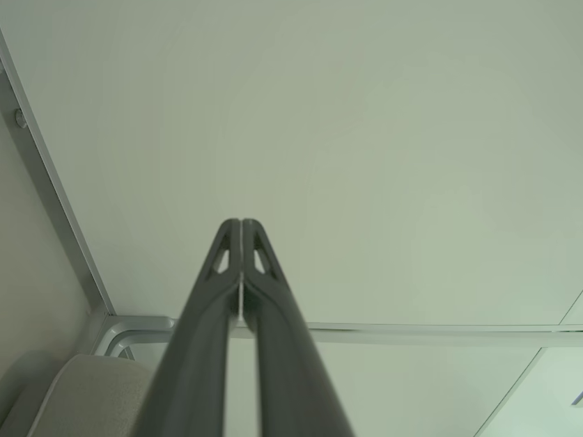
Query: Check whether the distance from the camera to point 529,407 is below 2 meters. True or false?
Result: True
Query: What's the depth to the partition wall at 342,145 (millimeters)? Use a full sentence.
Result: The z-distance from the camera to the partition wall at 342,145 is 602 millimeters.
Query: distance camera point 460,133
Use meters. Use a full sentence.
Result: Point 460,133 is at a depth of 0.585 meters.
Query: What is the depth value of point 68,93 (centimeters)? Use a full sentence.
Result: The depth of point 68,93 is 52.0 centimeters.
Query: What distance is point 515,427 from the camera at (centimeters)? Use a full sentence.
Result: The depth of point 515,427 is 115.2 centimeters.
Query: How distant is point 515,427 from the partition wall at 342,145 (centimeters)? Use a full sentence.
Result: In the real scene, the partition wall at 342,145 and point 515,427 are separated by 112.7 centimeters, point to point.
